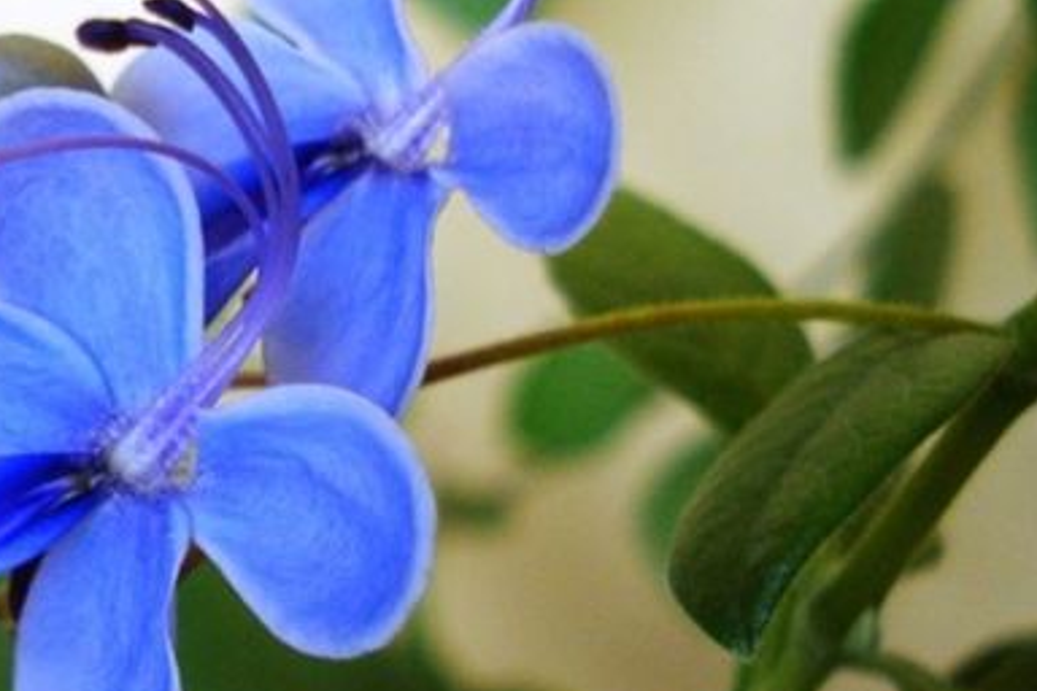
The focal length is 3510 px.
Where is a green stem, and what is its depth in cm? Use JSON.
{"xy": [692, 319], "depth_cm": 16.2}
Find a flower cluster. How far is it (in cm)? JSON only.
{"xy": [152, 325], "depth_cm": 14.8}
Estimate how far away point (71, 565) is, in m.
0.150
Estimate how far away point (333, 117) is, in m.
0.161
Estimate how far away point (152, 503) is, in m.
0.149
